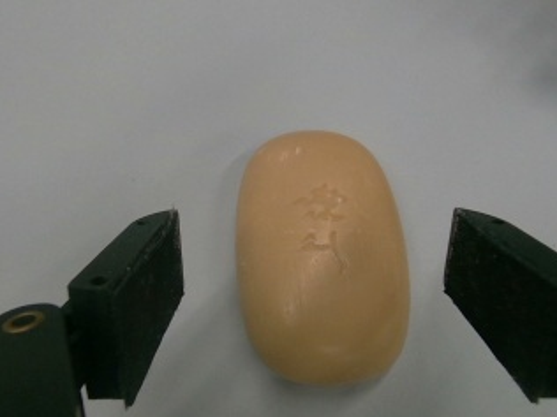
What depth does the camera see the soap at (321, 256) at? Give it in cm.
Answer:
Approximately 12.2 centimeters
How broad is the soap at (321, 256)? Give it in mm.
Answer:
Approximately 57 millimeters
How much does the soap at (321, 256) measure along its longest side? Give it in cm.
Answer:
Approximately 9.0 centimeters
